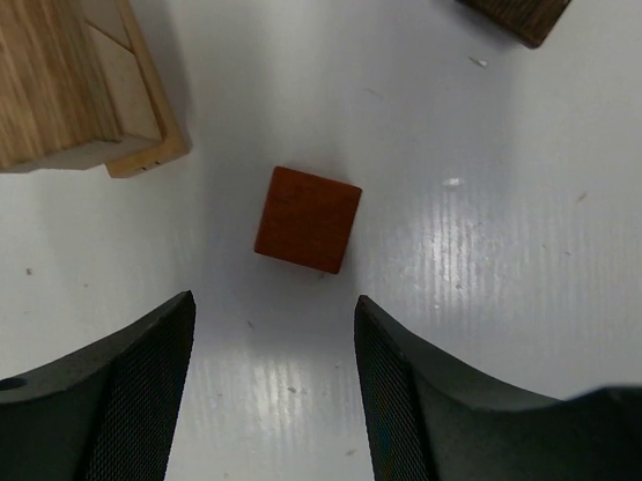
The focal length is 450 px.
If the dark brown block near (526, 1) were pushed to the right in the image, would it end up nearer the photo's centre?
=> no
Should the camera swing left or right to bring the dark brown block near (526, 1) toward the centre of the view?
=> right
